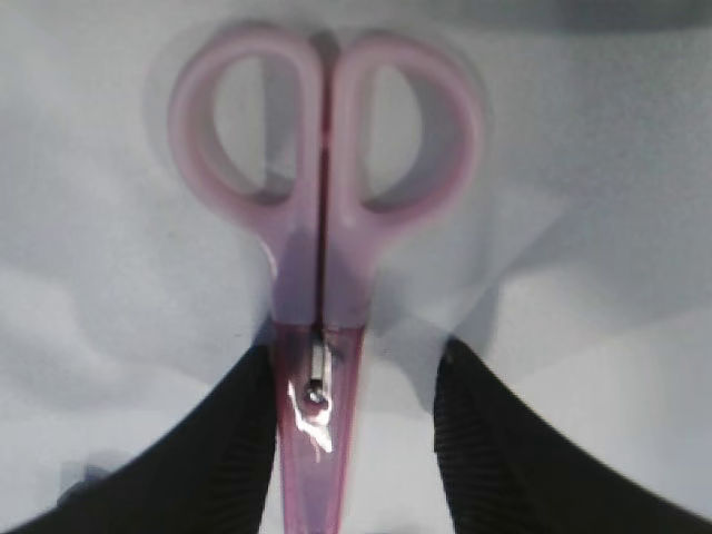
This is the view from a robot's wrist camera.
The pink scissors at (x=320, y=238) has a depth from the camera of 4.0 inches.
The camera is separated from the spot at pixel (x=651, y=372) by 4.6 inches.
The spot at pixel (x=512, y=201) has a depth from the camera of 4.0 inches.
In this image, the depth of the spot at pixel (x=207, y=221) is roughly 4.1 inches.
The distance between the lens and the spot at pixel (x=325, y=55) is 3.5 inches.
The nearer to the camera, of the spot at pixel (x=90, y=30) and the spot at pixel (x=52, y=292), is the spot at pixel (x=90, y=30).
Straight-line distance, the spot at pixel (x=512, y=201) to the pink scissors at (x=320, y=238): 1.4 inches.
The distance from the camera to the spot at pixel (x=502, y=285) is 4.3 inches.
